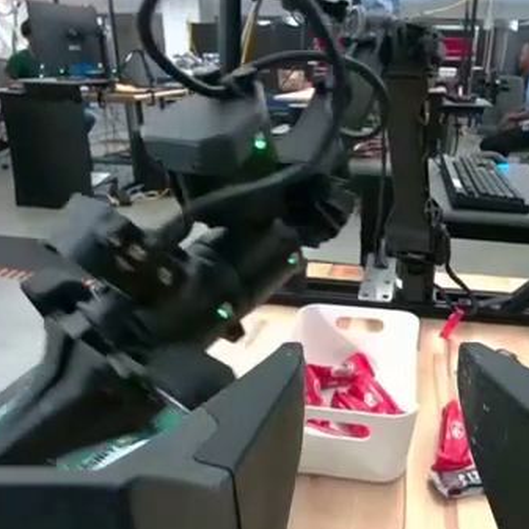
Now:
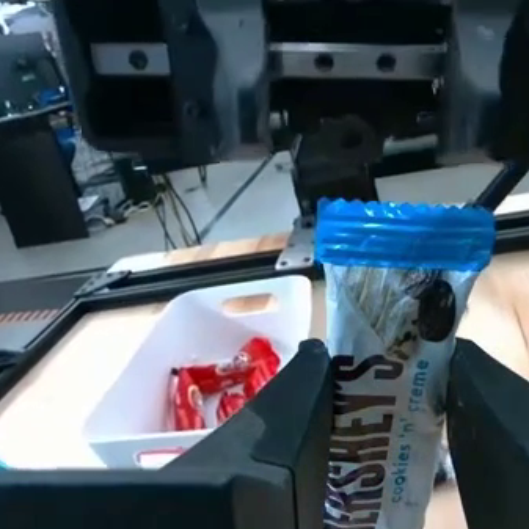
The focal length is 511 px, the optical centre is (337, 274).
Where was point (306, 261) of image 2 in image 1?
[385, 297]
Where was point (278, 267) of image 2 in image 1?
[361, 297]
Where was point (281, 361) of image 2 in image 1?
[378, 375]
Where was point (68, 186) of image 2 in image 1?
[83, 157]
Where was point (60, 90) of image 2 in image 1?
[98, 66]
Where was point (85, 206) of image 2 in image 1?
[95, 181]
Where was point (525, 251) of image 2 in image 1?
out of view
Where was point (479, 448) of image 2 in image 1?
on the gripper
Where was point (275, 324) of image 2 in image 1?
[374, 345]
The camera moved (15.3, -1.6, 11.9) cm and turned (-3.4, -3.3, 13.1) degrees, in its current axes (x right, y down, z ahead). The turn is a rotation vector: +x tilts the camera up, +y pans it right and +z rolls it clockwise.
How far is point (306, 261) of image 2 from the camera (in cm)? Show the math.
Same point in image 1: (385, 297)
Lens distortion: small
Corrected for the turn = (385, 297) rotated by (3.4, 3.3, -13.1) degrees = (415, 252)
Disparity in x = 415 - 306 = 109 px
Pixels from centre = 415 - 337 = 78 px
Depth = (focal length · move right - pixels from centre · move ahead) / disparity = (511 · 15.3 - 78 · 11.9) / 109 = (7818.3 - 928.2) / 109 = 6890.1 / 109 = 63.2 cm
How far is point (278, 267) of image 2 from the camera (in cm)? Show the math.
Same point in image 1: (361, 297)
Lens distortion: small
Corrected for the turn = (361, 297) rotated by (3.4, 3.3, -13.1) degrees = (391, 258)
Disparity in x = 391 - 278 = 113 px
Pixels from centre = 391 - 337 = 54 px
Depth = (focal length · move right - pixels from centre · move ahead) / disparity = (511 · 15.3 - 54 · 11.9) / 113 = (7818.3 - 642.6) / 113 = 7175.7 / 113 = 63.5 cm
